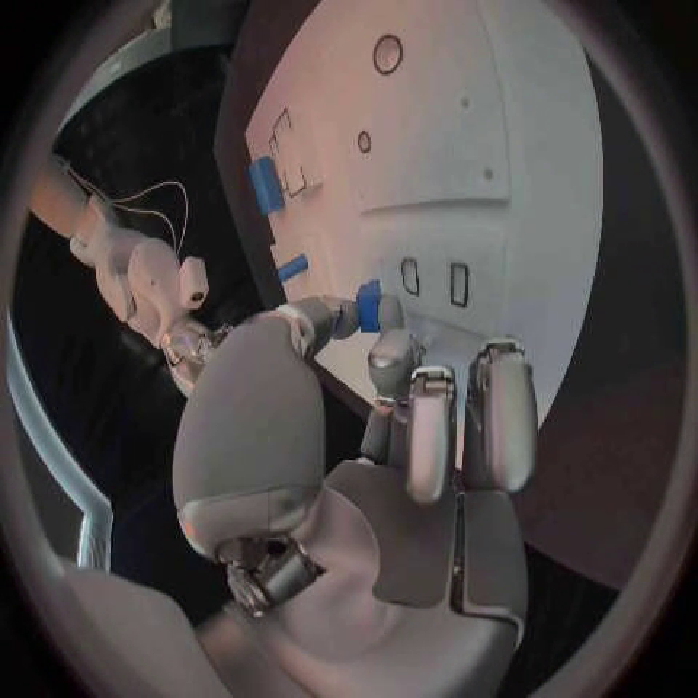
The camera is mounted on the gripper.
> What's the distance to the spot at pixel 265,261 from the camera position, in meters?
Roughly 0.408m from the viewpoint.
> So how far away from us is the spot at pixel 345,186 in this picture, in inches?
Close to 5.8in.
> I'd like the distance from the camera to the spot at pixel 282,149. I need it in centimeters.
Somewhere near 15.7cm.
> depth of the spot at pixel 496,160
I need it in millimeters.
About 63mm from the camera.
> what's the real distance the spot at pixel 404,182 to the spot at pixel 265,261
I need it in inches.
roughly 15.2in
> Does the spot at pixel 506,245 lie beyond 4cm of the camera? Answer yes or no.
Yes.
